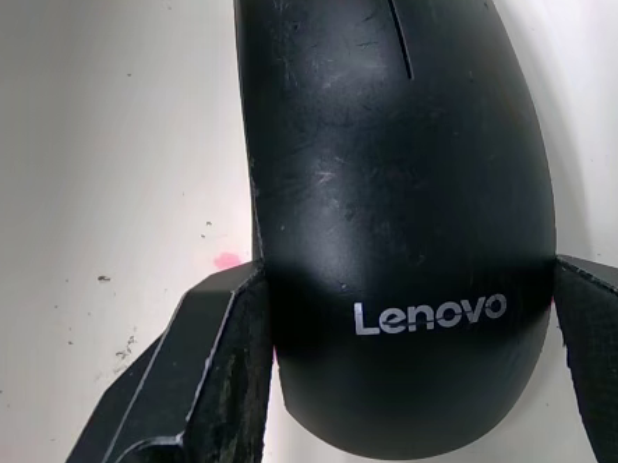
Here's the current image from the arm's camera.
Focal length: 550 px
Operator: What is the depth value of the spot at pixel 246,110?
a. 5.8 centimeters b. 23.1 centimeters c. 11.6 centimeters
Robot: c.
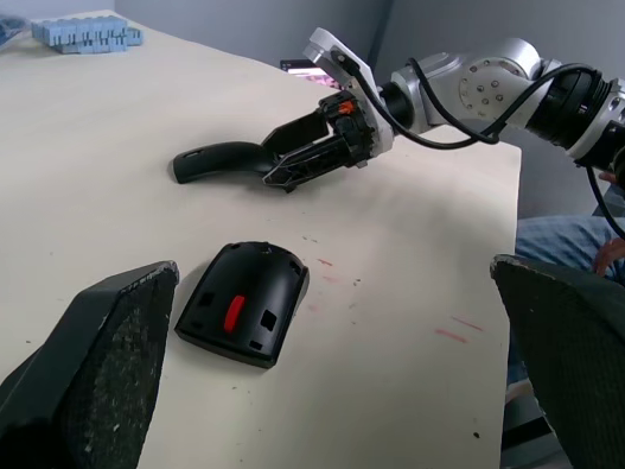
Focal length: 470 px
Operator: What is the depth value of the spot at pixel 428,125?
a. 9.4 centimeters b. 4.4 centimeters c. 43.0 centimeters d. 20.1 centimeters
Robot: c.
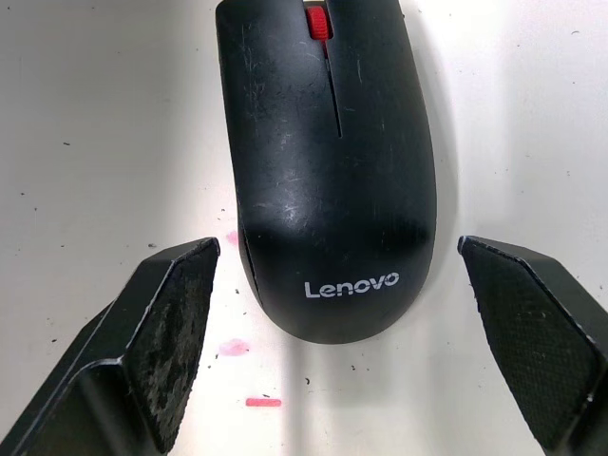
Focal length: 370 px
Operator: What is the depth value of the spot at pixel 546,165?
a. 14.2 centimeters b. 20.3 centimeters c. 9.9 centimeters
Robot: a.
